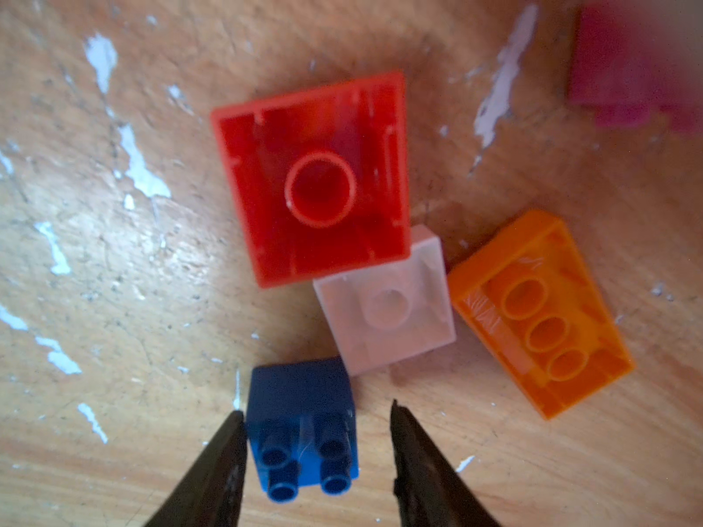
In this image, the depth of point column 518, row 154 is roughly 3.3 in.
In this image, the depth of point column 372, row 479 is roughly 5.3 in.
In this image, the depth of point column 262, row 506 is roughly 5.1 in.
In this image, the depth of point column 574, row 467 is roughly 6.1 in.
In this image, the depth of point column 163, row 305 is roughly 3.2 in.
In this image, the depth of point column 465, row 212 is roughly 3.5 in.
